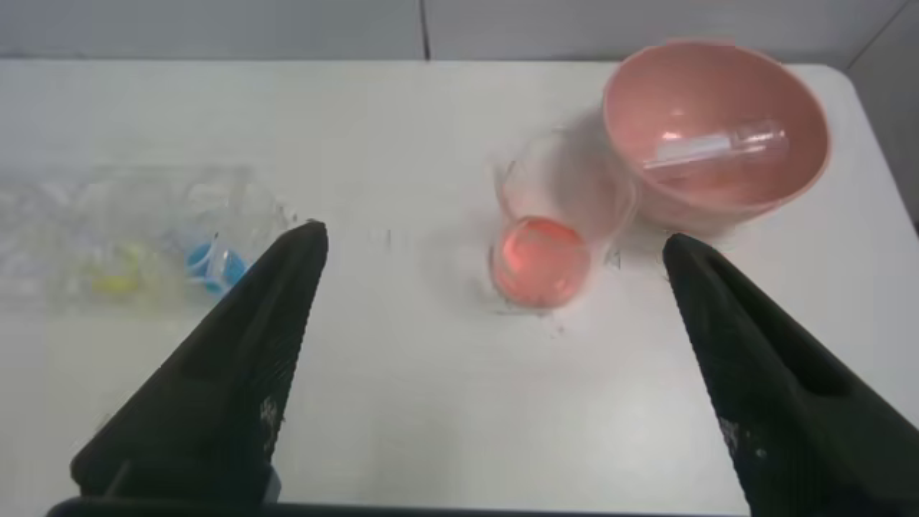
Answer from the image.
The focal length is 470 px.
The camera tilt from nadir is 25 degrees.
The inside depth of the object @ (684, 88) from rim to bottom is 2.6 inches.
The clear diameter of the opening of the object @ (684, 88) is 5.6 inches.
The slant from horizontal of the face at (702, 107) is 45 degrees.
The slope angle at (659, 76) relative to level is 61 degrees.
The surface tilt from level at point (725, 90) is 62 degrees.
